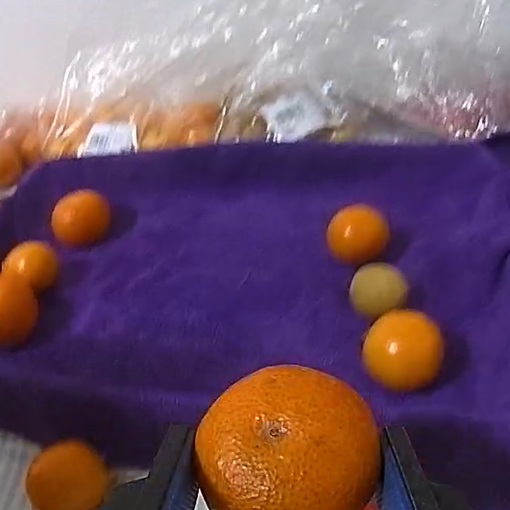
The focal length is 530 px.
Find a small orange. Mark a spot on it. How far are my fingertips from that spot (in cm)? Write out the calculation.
Where the fingertips would meet: at (290, 451), depth ≈ 12.9 cm
Small orange: at (402, 346), depth ≈ 21.2 cm
Forward = object depth - fingertip depth = 21.2 - 12.9 = 8.3 cm
Right of the fingertips ≈ 4.6 cm
Down from the fingertips ≈ -2.0 cm
Straight-line distance = √(forward² + right² + down²) = √(8.3² + 4.6² + (-2.0)²) = 9.7 cm
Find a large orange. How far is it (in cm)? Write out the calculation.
Position in the image: (287, 447)
Edge pixels: (196, 464), (378, 450)
Size in pixels = √((378 - 196)² + (464 - 450)²) = 183 px
Actual size ≈ 3.9 cm
Depth = focal length · actual size / size in pixels = 530 · 3.9 / 183 = 11.3 cm
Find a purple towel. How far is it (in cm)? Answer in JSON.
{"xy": [212, 277], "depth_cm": 29.5}
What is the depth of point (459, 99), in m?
0.341
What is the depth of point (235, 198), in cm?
34.9
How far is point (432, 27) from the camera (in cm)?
33.1
